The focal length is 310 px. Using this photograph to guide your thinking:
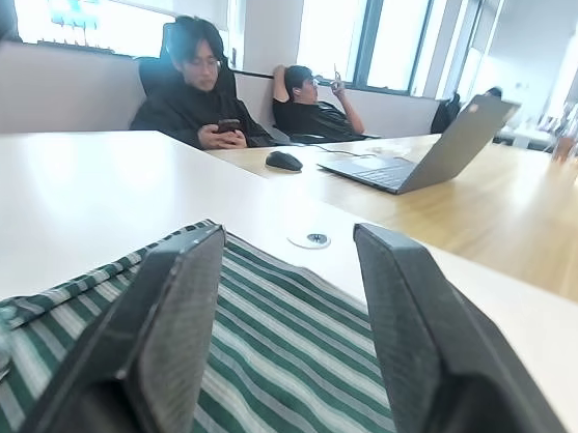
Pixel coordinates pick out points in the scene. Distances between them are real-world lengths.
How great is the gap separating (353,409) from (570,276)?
384 millimetres

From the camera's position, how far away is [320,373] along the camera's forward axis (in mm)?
203

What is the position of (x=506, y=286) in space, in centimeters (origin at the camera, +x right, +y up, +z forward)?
(22.4, -7.3, 33.1)

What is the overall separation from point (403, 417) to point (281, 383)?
14.5 cm

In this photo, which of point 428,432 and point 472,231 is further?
point 472,231

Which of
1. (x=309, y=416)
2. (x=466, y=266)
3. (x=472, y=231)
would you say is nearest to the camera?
(x=309, y=416)

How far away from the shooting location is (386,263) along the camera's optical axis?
0.244ft

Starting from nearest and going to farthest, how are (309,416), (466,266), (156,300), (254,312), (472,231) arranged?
(156,300) < (309,416) < (254,312) < (466,266) < (472,231)

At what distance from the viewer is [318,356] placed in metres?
0.22

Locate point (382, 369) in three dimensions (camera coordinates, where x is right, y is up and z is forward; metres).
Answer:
(0.022, -0.037, 0.075)

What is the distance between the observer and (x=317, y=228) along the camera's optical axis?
41.8 cm

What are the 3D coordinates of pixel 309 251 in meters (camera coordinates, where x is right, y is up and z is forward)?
(0.024, -0.040, 0.359)

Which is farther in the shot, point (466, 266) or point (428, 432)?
point (466, 266)

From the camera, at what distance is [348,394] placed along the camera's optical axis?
19.2 cm

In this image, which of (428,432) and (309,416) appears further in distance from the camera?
(309,416)

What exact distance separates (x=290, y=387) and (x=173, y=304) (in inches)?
6.21

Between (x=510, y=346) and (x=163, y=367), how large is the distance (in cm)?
6.3

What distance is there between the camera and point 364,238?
0.302 ft

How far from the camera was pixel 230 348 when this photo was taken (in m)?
0.21

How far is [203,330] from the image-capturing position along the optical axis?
0.255 ft

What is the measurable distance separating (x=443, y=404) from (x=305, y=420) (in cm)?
14.4

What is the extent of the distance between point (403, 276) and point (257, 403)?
0.507ft

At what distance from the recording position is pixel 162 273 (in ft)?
0.21
